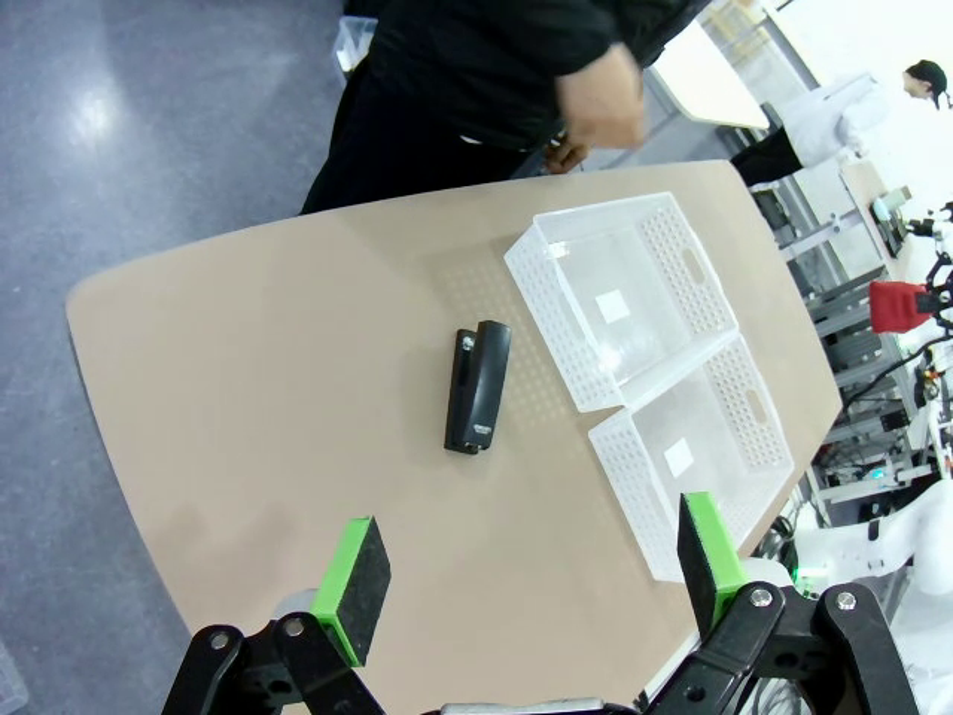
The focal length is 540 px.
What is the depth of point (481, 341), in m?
0.474
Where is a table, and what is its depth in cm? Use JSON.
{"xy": [270, 386], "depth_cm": 41.1}
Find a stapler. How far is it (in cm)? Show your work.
Location: (478, 389)
Edges: (470, 453), (485, 321)
Apparent size = sqrt((485 - 470)^2 + (453 - 321)^2) = 133 px
True size ≈ 11.6 cm
Depth = focal length * true size / apparent size = 540 * 11.6 / 133 = 47.1 cm
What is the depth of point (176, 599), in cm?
32.1
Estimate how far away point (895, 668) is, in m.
0.057
